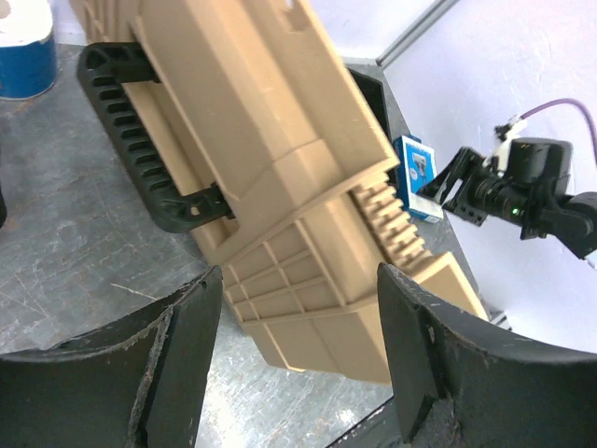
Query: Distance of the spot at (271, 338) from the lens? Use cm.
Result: approximately 30.5 cm
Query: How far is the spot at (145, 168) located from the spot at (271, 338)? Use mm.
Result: approximately 166 mm
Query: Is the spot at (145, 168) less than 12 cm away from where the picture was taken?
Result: no
